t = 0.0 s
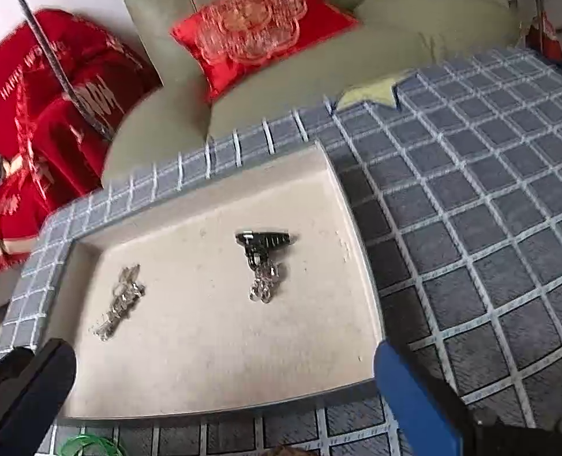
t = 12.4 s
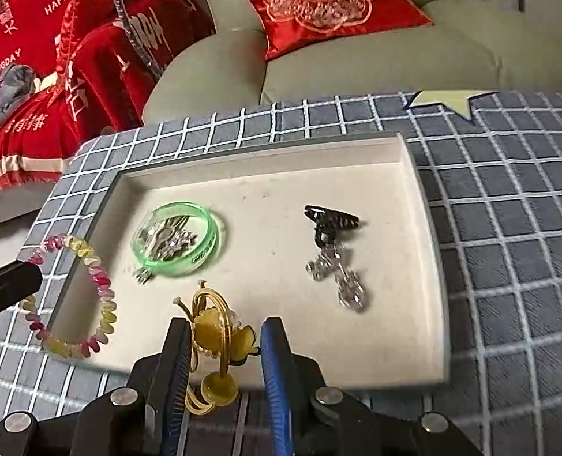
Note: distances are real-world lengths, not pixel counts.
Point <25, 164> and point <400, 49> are 1.123 metres apart.
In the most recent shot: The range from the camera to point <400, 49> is 0.631 metres.
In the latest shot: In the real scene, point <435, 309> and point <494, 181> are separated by 0.156 metres, point to point.
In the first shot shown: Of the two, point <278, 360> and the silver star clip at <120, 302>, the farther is the silver star clip at <120, 302>.
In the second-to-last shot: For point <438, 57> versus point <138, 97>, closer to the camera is point <438, 57>.
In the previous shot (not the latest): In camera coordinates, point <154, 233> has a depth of 0.353 metres.
